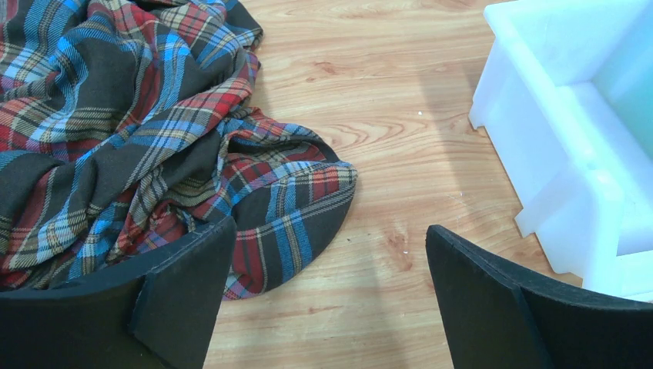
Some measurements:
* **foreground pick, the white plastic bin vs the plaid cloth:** The white plastic bin
